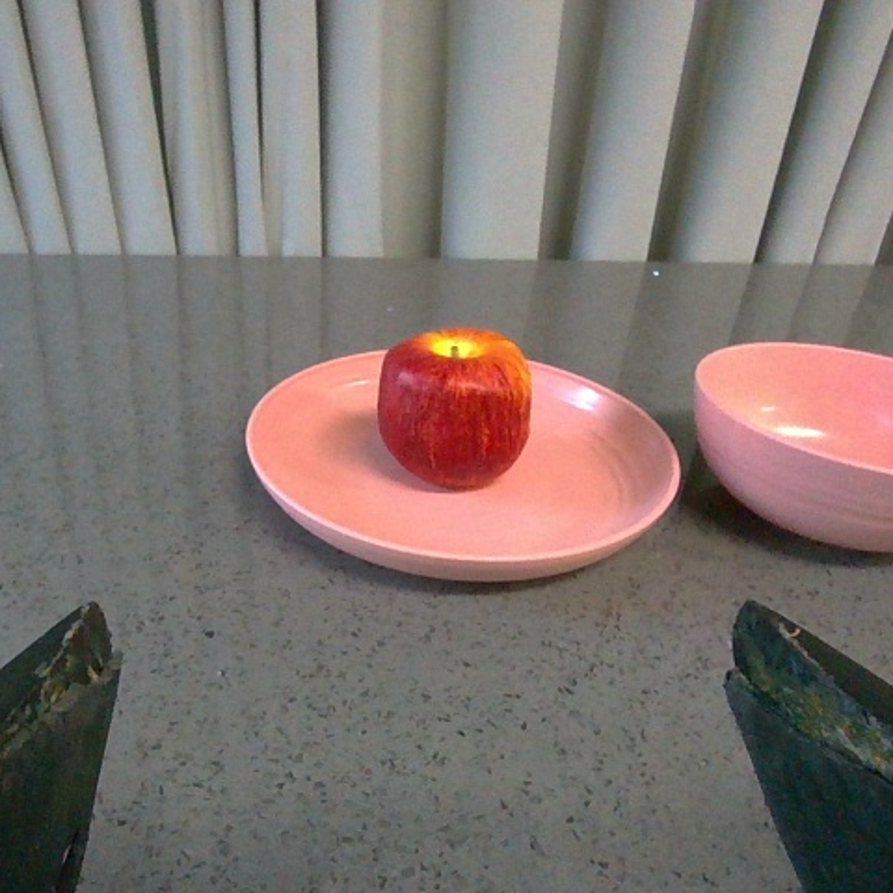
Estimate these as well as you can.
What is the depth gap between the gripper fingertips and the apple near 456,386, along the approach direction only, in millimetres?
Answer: 204 millimetres
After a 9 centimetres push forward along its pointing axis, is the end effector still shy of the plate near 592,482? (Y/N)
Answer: Y
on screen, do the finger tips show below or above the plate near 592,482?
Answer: below
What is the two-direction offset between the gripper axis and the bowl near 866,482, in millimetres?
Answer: right by 182 millimetres and down by 73 millimetres
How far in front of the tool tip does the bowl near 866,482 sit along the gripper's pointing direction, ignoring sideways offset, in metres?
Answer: 0.15 metres
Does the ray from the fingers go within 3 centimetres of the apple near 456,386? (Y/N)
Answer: N
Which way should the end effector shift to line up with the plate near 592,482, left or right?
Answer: right
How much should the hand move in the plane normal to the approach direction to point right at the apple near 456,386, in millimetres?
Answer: right by 39 millimetres and down by 59 millimetres
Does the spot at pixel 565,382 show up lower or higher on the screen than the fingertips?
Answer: higher
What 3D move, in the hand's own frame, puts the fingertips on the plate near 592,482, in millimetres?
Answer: right by 109 millimetres, down by 115 millimetres and forward by 218 millimetres
